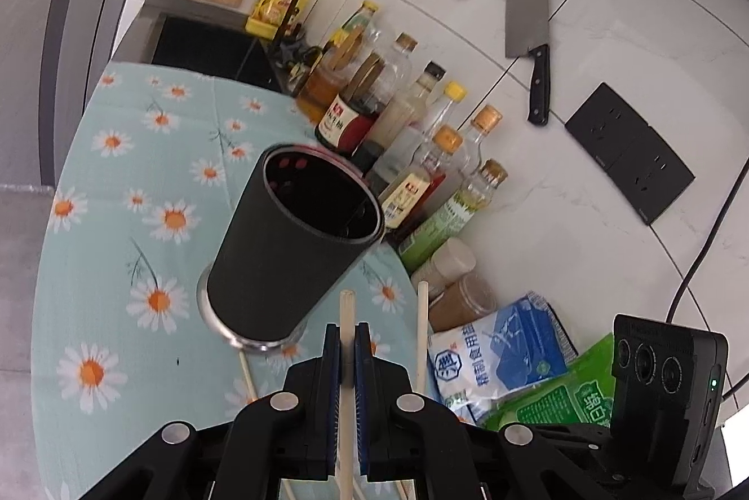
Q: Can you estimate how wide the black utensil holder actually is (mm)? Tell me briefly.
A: About 95 millimetres, judging by the image.
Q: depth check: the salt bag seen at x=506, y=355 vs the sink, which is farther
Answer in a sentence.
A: That would be the sink.
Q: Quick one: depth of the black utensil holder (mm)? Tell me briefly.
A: 225 millimetres, roughly.
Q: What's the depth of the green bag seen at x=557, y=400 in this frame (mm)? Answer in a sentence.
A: I'd estimate 334 millimetres.
